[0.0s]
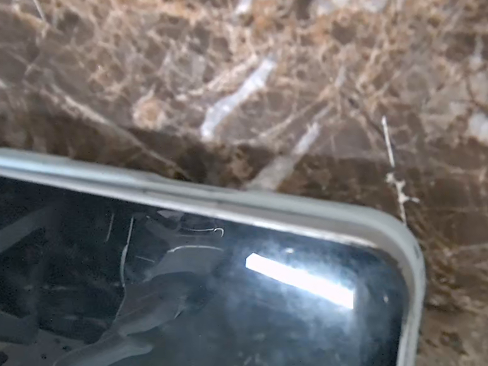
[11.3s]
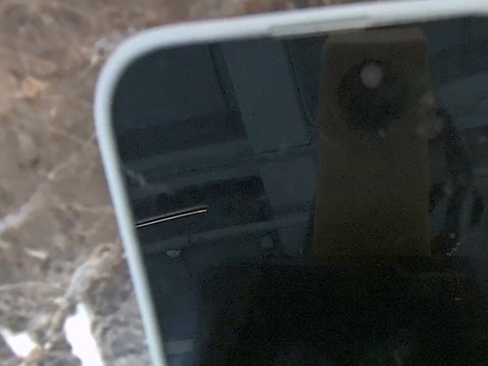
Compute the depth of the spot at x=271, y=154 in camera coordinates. 7.1 cm.
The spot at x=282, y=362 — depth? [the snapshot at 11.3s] 7.6 cm.
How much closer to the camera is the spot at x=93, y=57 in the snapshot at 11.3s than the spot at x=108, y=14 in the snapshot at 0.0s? 2.2 cm.
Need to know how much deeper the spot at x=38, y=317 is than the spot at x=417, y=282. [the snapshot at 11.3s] 3.4 cm.
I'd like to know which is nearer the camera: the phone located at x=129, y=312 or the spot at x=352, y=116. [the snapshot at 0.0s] The spot at x=352, y=116.
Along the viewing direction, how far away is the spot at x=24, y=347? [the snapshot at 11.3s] 10.3 cm.
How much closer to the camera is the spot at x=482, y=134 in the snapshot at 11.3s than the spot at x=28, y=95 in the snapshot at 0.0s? 6.5 cm.
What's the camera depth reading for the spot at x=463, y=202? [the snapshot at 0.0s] 8.0 cm.
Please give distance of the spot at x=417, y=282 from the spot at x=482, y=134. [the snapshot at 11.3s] 2.5 cm.
